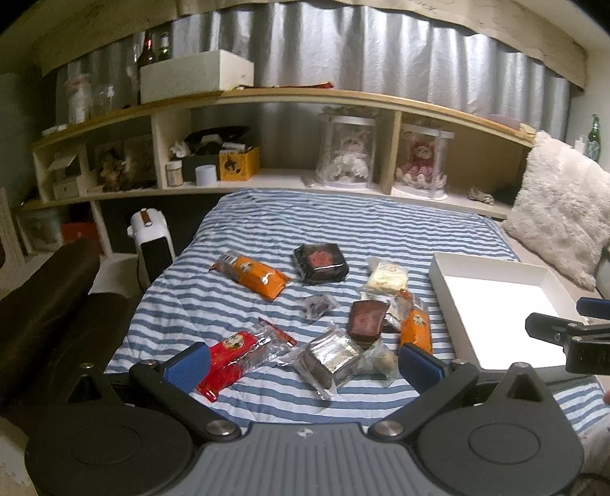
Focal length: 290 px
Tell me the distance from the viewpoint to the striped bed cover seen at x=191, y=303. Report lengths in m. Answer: 0.386 m
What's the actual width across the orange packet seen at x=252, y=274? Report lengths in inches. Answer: 1.7 in
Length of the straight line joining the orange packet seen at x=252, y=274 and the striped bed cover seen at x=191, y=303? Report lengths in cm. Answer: 10.3 cm
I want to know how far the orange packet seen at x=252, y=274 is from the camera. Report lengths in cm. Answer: 42.9 cm
